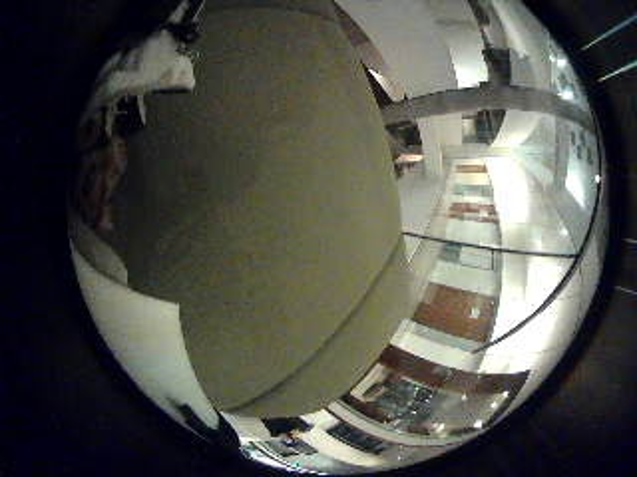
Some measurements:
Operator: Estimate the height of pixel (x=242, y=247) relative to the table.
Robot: 0.0 cm.
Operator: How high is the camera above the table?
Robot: 15.1 cm.
